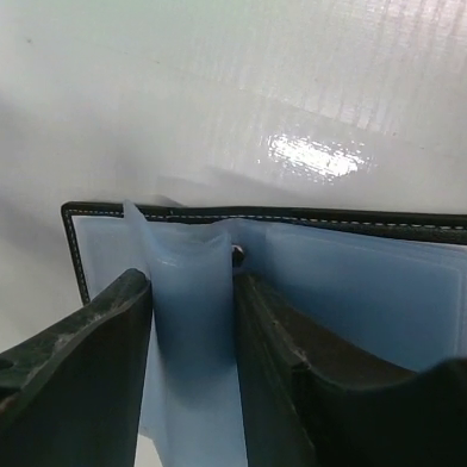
- Give me the side offset to the wallet near (423, 291), measured from the fingertips. [centimeters] No need to be exact.
- 6 centimeters to the right
